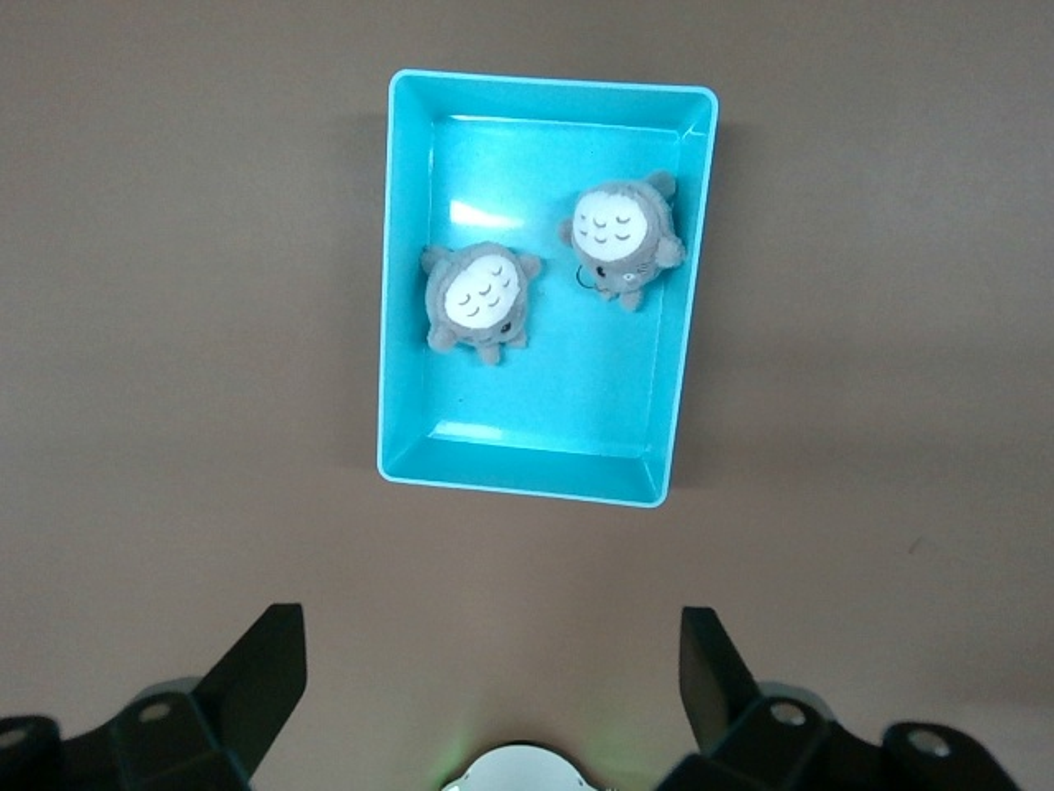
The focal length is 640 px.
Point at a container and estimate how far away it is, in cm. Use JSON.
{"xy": [544, 396], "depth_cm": 61.4}
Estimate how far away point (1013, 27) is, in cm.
51.7
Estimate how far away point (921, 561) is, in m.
0.62
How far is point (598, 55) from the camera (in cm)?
54.6
